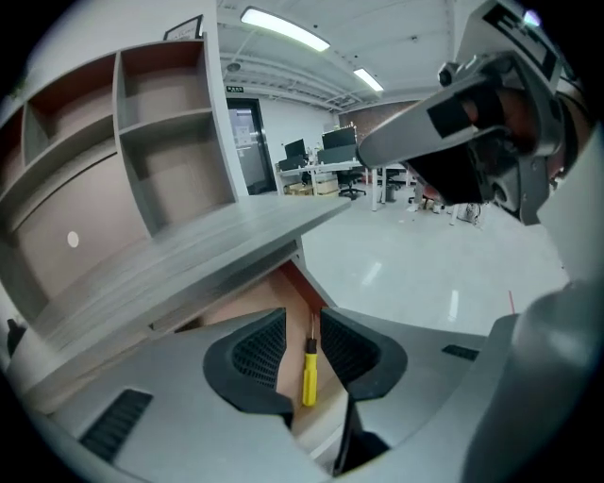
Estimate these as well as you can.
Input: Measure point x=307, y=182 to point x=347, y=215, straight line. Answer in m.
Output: 1.745
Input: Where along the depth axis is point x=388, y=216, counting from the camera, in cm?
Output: 191.7
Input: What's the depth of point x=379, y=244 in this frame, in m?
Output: 1.347
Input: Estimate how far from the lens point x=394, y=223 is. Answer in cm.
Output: 169.9
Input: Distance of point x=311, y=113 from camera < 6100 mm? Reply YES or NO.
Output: YES.
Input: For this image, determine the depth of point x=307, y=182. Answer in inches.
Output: 135.8
